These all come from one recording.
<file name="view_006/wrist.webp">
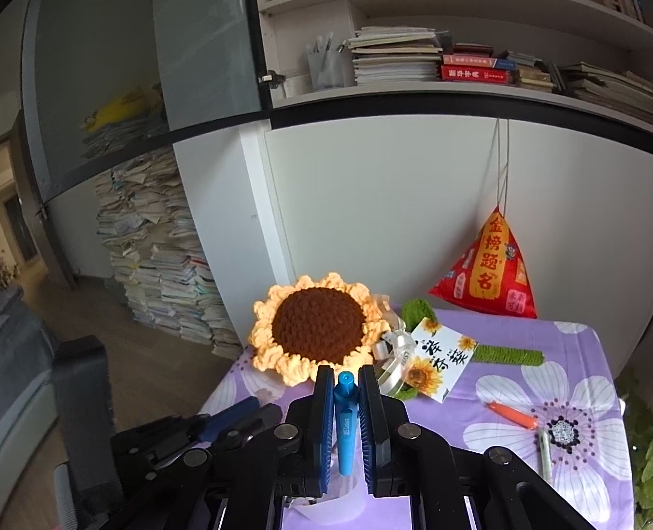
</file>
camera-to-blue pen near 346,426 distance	11.6cm.
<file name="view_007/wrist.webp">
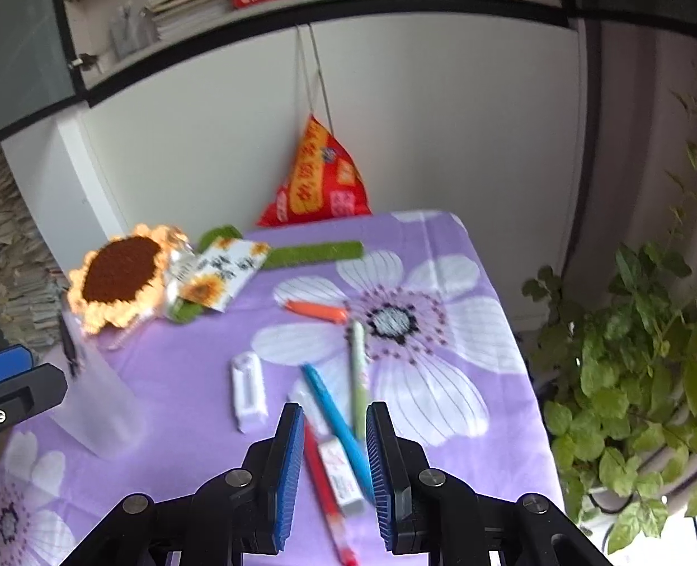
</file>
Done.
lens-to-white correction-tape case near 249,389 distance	26.3cm.
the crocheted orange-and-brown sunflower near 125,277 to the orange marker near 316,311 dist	25.1cm.
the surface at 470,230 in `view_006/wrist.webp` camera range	58.1cm.
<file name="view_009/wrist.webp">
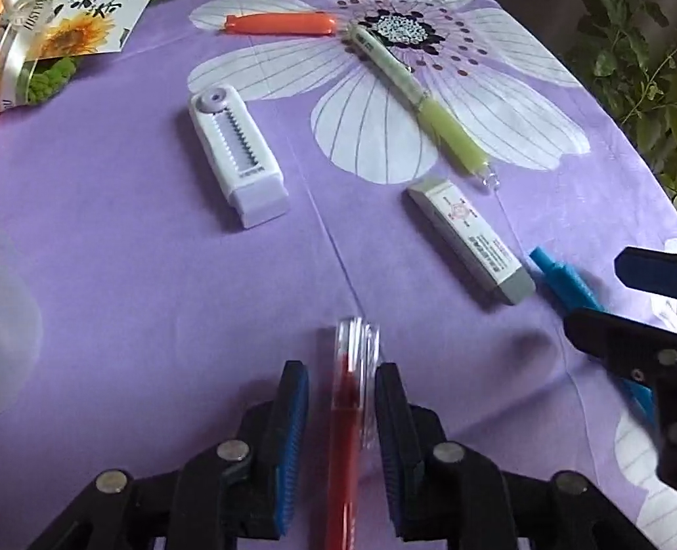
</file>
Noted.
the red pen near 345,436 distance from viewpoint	12.0cm.
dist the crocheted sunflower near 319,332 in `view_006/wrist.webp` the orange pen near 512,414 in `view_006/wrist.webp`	26.7cm.
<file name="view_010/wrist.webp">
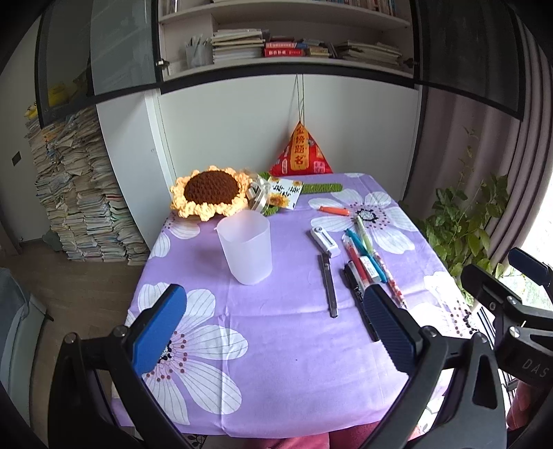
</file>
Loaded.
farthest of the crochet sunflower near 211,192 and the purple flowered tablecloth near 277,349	The crochet sunflower.
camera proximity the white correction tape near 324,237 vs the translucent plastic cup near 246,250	The translucent plastic cup.
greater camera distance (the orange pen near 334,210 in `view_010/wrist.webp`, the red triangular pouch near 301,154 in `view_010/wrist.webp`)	The red triangular pouch.
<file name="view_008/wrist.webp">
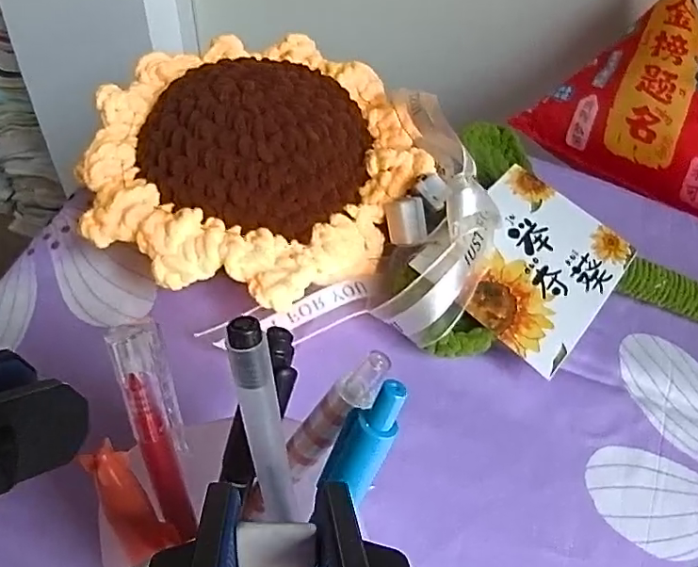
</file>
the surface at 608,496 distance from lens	24.4cm.
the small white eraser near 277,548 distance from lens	10.8cm.
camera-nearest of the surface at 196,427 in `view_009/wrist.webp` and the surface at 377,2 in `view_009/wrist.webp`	The surface at 196,427 in `view_009/wrist.webp`.
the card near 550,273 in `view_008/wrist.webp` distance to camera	29.5cm.
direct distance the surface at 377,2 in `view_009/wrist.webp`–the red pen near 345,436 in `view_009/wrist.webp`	26.9cm.
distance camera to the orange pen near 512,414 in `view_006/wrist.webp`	26.9cm.
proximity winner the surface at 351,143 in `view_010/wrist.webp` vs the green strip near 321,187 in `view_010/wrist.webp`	The green strip near 321,187 in `view_010/wrist.webp`.
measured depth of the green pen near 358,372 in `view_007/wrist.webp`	27.2cm.
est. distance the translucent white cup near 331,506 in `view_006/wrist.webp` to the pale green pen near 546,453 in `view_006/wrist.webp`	24.5cm.
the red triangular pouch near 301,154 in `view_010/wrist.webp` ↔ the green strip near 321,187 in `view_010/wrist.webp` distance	18.0cm.
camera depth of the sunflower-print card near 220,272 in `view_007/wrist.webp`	38.4cm.
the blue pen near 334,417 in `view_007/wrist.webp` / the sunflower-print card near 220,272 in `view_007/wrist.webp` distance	23.0cm.
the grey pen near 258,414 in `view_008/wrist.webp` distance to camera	13.0cm.
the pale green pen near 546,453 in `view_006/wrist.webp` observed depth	21.1cm.
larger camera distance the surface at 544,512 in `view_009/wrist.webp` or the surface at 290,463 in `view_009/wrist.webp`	The surface at 290,463 in `view_009/wrist.webp`.
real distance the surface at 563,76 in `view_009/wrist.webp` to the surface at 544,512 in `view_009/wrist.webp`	26.6cm.
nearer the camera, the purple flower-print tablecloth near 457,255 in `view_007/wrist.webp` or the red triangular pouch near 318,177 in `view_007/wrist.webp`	The purple flower-print tablecloth.
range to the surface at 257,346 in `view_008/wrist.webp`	12.5cm.
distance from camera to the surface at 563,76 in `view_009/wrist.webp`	21.9cm.
